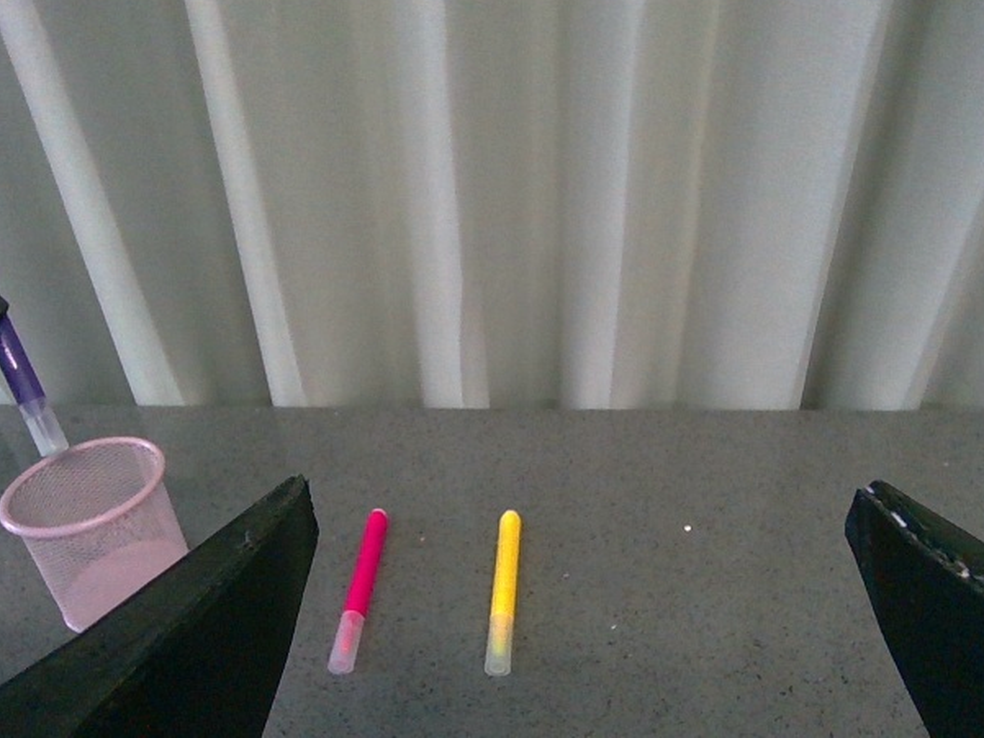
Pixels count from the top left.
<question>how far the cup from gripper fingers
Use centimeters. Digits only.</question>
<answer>44.8</answer>
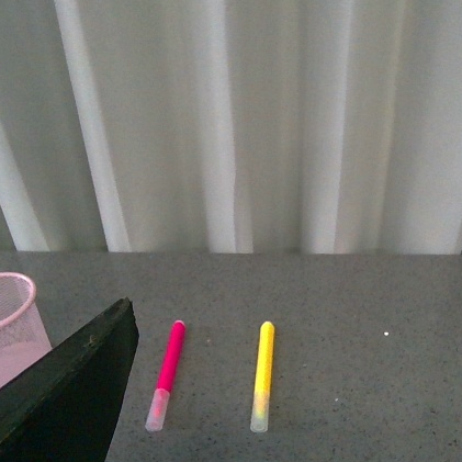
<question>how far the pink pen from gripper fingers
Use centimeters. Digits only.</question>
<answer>36.6</answer>
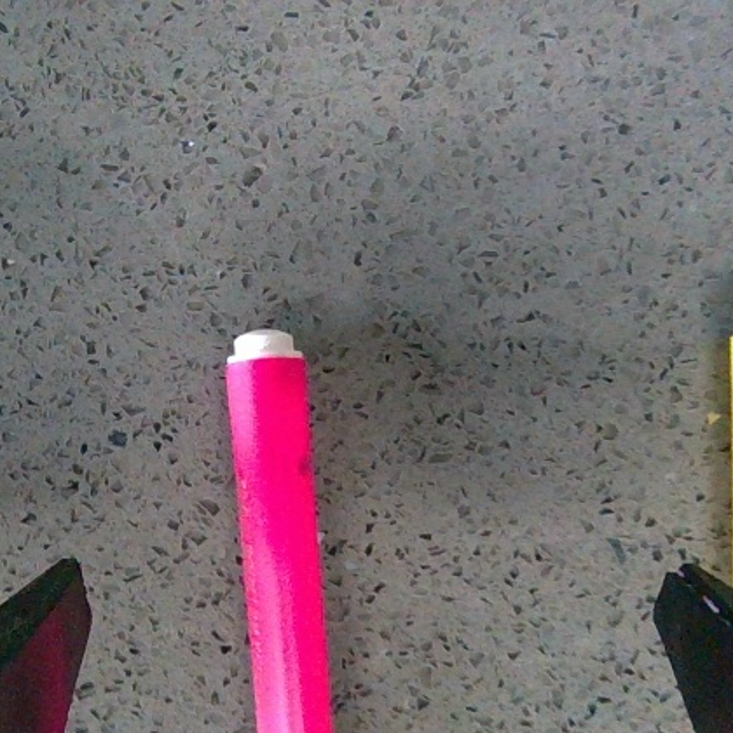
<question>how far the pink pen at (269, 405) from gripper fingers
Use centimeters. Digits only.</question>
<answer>4.3</answer>
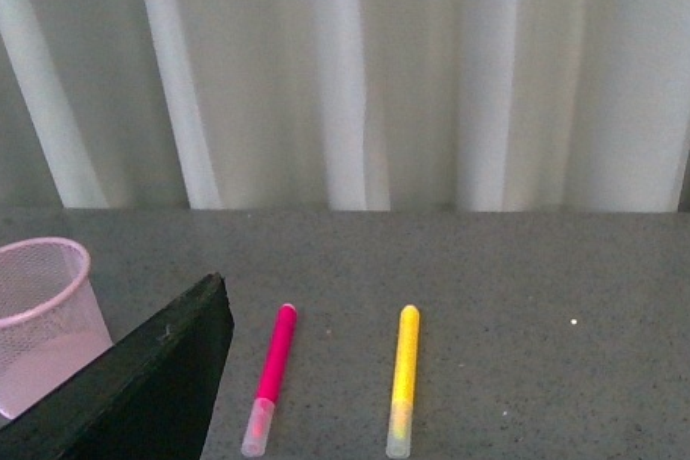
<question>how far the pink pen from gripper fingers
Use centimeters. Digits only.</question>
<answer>37.2</answer>
